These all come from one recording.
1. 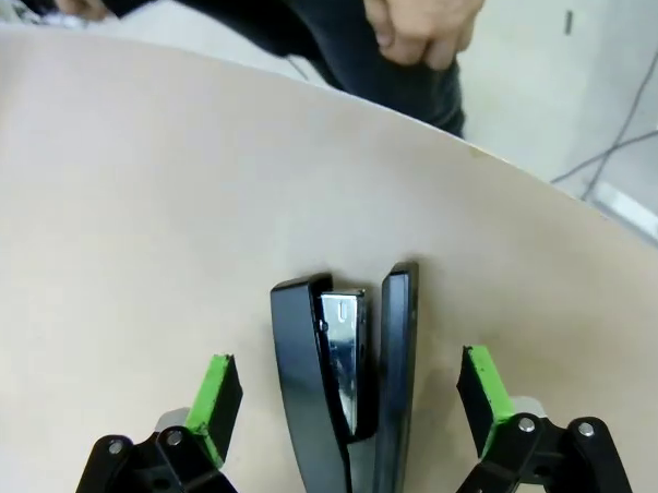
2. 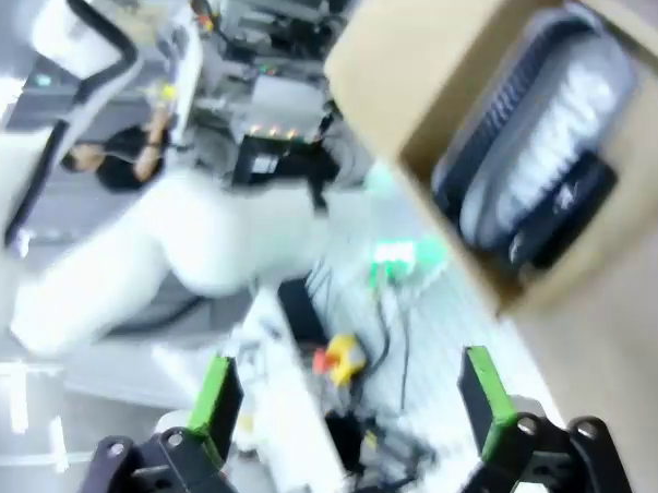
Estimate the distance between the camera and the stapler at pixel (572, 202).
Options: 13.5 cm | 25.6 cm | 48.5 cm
25.6 cm
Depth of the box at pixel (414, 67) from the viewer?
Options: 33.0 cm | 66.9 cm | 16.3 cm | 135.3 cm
33.0 cm
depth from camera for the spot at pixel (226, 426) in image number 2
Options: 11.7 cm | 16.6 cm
11.7 cm
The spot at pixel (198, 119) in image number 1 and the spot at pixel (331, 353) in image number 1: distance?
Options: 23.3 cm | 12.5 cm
12.5 cm
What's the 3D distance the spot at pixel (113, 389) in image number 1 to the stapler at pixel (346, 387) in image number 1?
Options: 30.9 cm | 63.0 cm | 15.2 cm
15.2 cm
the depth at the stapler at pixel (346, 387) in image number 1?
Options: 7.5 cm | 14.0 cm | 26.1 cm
14.0 cm
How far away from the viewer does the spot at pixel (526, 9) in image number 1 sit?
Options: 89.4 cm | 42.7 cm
89.4 cm
